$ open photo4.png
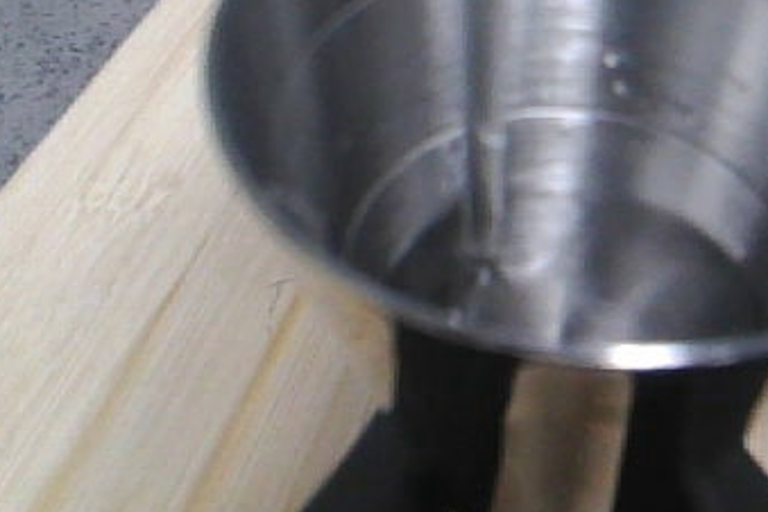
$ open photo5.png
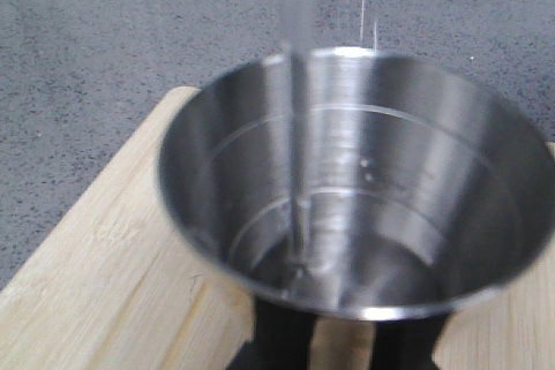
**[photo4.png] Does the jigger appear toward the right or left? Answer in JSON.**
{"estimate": "right"}

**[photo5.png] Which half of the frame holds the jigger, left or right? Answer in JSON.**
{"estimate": "right"}

